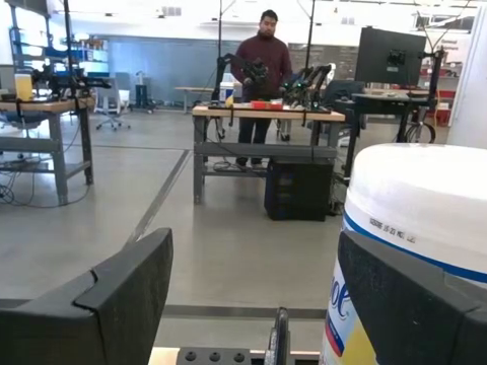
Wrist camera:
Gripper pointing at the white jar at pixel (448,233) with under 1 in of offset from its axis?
no

